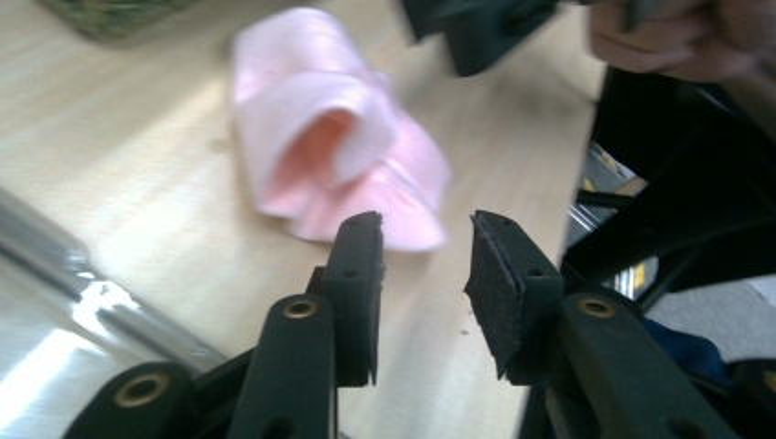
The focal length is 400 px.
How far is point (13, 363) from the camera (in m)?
0.09
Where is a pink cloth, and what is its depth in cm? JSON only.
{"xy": [343, 160], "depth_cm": 13.3}
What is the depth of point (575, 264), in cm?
48.9
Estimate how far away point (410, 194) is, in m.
0.15
